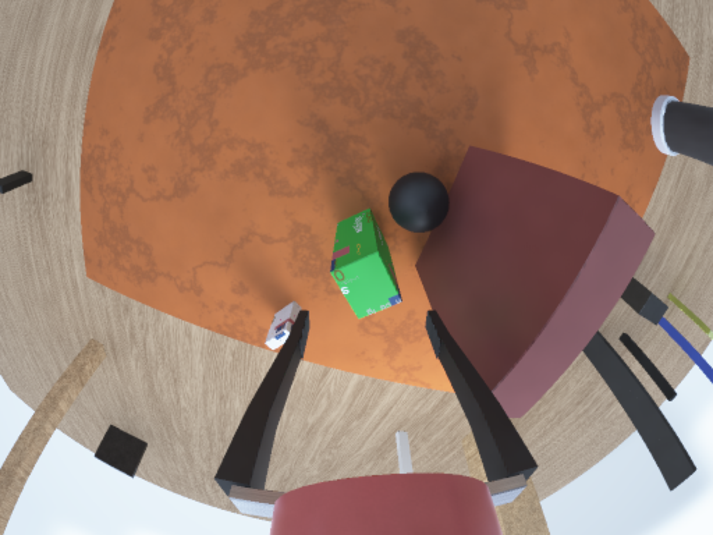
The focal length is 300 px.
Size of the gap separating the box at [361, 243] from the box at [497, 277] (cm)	3.8
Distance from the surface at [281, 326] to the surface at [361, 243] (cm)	14.6
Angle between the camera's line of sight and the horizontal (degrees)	62
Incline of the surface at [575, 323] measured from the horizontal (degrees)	0
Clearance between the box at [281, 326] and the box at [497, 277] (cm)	14.3
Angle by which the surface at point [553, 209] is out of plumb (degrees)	0
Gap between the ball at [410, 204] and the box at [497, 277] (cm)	0.6
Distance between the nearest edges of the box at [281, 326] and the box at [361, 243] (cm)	9.2
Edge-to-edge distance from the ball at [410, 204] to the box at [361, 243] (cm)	1.7
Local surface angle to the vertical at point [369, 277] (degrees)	90
